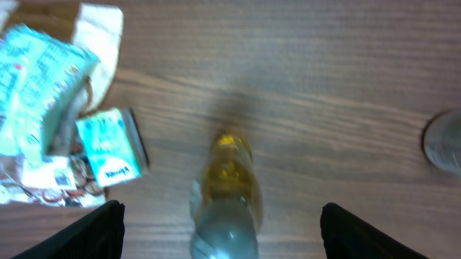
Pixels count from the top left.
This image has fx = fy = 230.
- Swinging the camera left or right would put the bottle at (442, 132) closer to the centre of view. Which is it?
a: left
b: right
- b
- If I nudge the teal packet at (108, 132) horizontally to increase its separation from the gripper, does it move left or right?
a: left
b: right
- a
- If the arm jogs its gripper a bit to the right in the camera image, does that move it away from or toward the bottle at (442, 132)?
a: away from
b: toward
- b
